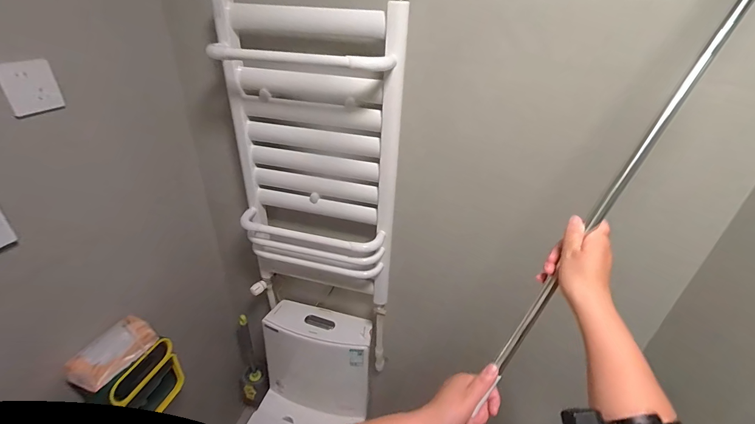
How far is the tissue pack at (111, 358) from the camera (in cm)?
80.6
